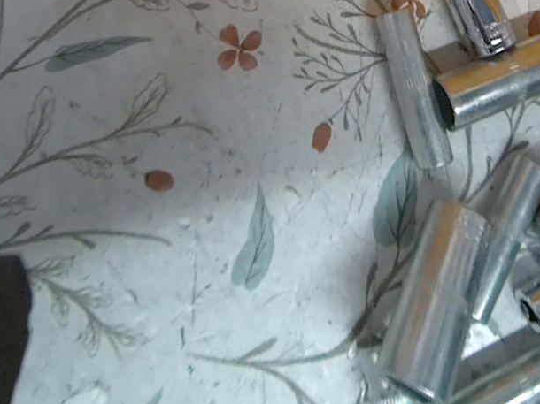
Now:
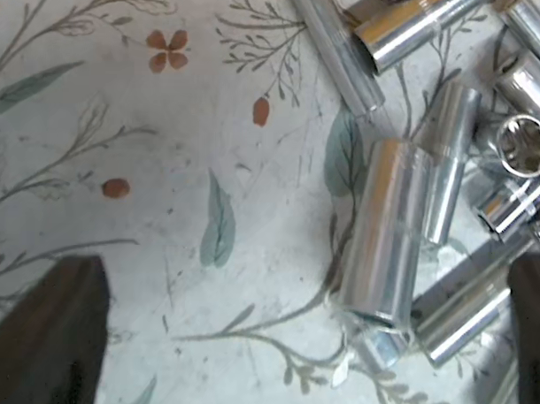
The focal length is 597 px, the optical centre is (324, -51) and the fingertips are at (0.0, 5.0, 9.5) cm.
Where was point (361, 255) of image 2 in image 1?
[409, 317]
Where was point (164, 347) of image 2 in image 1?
[176, 361]
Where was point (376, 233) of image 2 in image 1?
[428, 298]
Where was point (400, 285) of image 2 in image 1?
[443, 360]
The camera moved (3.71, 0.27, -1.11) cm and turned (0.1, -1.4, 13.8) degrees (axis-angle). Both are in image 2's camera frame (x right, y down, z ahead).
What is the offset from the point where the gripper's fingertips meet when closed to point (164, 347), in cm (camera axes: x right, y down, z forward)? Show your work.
In image 1: (176, 361)
Lens distortion: small
With the camera's turn undone = (176, 361) rotated by (-0.1, 1.4, -13.8) degrees = (293, 383)
Disparity in x = 293 − 164 = 129 px
Pixels from centre = 293 − 324 = -31 px
Depth = (focal length × move right − pixels from centre × move ahead) / disparity = (597 × 3.71 − (-31) × (-1.11)) / 129 = (2214.87 − 34.41) / 129 = 2180.46 / 129 = 16.9 cm
Right of the camera ≈ -4.5 cm
Down from the camera ≈ 10.6 cm
Offset = (right, down, depth) − fingertips = (-4.5, 10.6, 16.9) − (0.0, 5.0, 9.5) = (-4.5, 5.6, 7.4) cm
Between the fingers? no
